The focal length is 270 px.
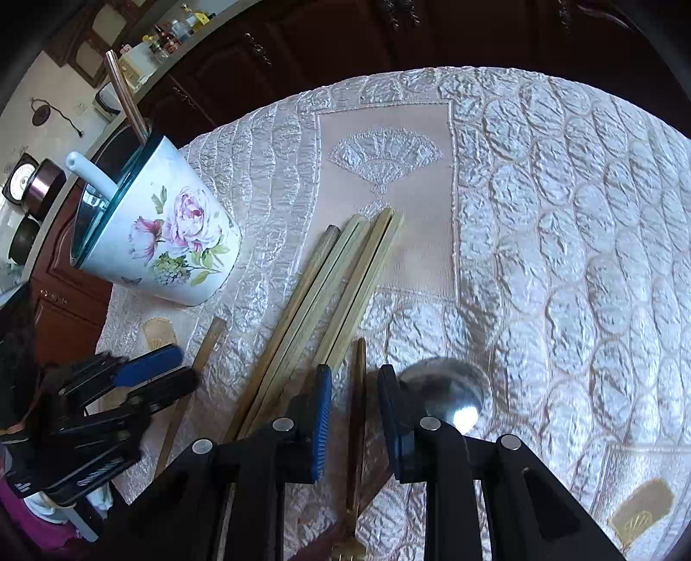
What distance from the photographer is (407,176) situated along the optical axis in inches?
6.05

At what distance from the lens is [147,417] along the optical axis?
0.369ft

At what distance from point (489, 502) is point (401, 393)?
54 mm

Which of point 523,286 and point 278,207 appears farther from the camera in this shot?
point 278,207

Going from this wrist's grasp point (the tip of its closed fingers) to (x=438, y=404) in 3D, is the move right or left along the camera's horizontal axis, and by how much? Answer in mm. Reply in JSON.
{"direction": "right", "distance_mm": 41}

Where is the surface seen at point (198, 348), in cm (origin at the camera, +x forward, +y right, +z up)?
(18.3, -11.8, -3.4)

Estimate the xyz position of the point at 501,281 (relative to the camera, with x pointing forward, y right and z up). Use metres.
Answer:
(0.117, 0.077, 0.012)

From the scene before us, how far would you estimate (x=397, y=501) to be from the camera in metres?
0.10

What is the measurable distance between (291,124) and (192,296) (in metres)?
0.16

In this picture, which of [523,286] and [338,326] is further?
[338,326]

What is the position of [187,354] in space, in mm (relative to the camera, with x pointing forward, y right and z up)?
(186, -131, -39)

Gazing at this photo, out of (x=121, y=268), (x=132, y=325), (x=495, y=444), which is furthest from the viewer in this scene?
(x=132, y=325)

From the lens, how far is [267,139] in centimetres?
19.4

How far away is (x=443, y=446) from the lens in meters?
0.07

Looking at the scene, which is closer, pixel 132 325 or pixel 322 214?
pixel 322 214

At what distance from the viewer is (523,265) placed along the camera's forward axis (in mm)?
115

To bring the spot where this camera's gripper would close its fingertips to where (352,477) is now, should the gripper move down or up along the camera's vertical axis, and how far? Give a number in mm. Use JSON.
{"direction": "down", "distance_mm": 49}

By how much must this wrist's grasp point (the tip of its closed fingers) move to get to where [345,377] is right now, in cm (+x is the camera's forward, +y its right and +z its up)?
(0.5, -0.2, -0.1)

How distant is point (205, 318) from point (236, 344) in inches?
1.93

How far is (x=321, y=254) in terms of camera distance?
165 mm

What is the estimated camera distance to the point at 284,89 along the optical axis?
642mm

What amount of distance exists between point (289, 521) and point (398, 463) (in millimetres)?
101

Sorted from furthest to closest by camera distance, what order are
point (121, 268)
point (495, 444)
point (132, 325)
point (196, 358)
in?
1. point (132, 325)
2. point (196, 358)
3. point (121, 268)
4. point (495, 444)

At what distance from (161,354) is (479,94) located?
0.29 m

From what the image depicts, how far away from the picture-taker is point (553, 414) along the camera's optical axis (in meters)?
0.09

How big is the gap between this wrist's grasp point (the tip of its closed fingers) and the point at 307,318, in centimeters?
4.5

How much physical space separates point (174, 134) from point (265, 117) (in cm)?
117.1
